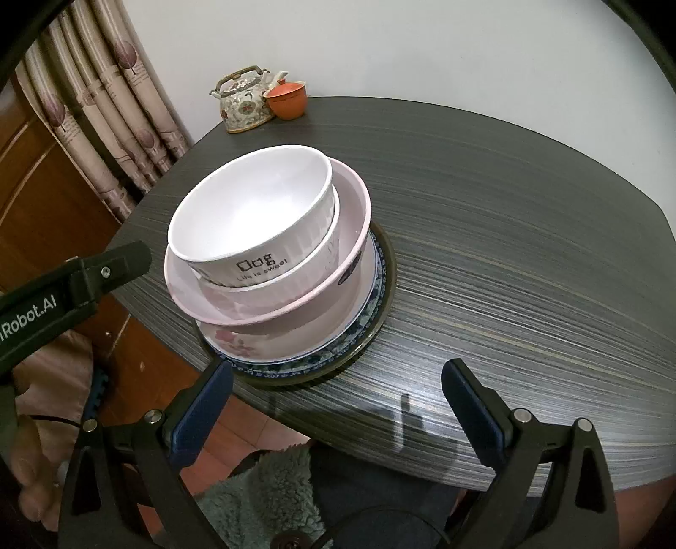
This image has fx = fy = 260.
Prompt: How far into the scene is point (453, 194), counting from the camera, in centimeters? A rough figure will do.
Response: 28 centimeters

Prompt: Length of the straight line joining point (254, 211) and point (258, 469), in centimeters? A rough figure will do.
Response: 23 centimeters

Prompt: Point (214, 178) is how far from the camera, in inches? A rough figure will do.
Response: 7 inches

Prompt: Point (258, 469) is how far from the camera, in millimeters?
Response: 184 millimeters

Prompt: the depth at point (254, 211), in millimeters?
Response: 195 millimeters

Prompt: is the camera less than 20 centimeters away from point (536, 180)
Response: no

